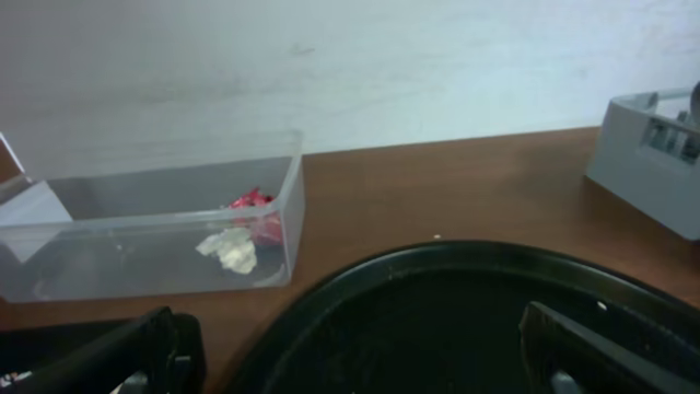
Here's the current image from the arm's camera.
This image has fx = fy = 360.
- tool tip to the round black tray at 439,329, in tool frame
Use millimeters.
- The fingertips need to go 72 mm right, 150 mm down and 140 mm forward.
